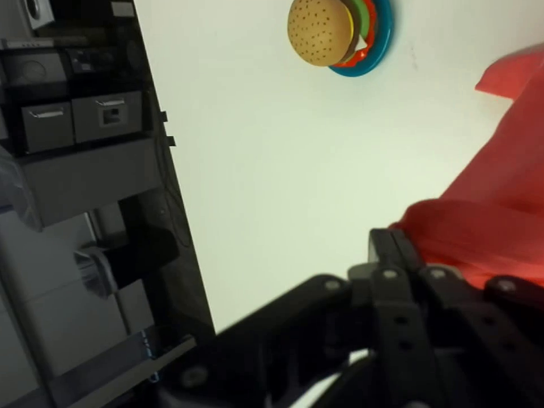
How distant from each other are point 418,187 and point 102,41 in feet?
6.886

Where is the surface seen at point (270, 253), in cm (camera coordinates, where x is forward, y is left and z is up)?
(64.9, 0.2, -7.6)

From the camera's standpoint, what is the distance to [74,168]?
2.001 meters

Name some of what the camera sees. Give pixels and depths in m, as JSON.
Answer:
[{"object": "toy burger", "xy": [322, 34], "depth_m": 0.366}]

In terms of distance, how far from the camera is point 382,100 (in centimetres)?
41.2

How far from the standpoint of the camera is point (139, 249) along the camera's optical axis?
2.340 metres

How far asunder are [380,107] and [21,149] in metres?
1.872

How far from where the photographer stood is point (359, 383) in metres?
0.085

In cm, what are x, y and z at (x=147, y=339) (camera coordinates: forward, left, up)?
(273.2, 79.0, -86.7)

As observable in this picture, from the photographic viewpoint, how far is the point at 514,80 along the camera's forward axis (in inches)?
11.66

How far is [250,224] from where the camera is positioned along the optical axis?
66.1 centimetres

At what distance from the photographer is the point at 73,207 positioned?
2052 mm

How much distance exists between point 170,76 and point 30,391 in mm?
2327

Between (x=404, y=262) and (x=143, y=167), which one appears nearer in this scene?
(x=404, y=262)

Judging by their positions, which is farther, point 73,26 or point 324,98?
point 73,26

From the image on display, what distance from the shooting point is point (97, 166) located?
6.809ft

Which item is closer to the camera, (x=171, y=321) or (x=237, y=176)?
(x=237, y=176)

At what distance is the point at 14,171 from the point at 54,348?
3.461 feet
